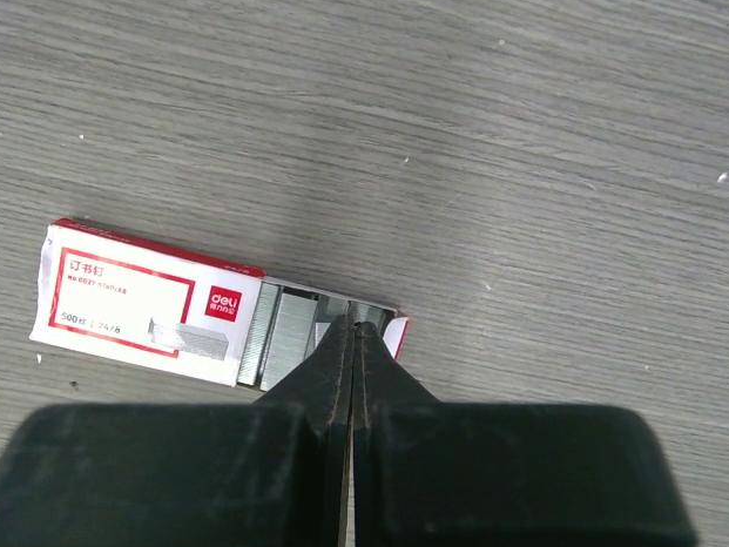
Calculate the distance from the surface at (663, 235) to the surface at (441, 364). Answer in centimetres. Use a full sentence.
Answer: The vector from the surface at (663, 235) to the surface at (441, 364) has a length of 9.2 centimeters.
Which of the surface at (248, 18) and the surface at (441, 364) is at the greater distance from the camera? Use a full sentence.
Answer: Measured from the camera, the farther of the surface at (248, 18) and the surface at (441, 364) is the surface at (441, 364).
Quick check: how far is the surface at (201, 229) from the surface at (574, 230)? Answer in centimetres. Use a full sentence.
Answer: Taking depth into account, the surface at (201, 229) and the surface at (574, 230) are 13.0 centimeters apart.
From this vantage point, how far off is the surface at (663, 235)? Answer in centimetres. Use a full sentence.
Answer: From the lens, the surface at (663, 235) is about 16.5 centimeters away.
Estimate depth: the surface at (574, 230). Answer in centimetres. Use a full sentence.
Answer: Looking through the camera, the surface at (574, 230) is about 16.2 centimeters away.
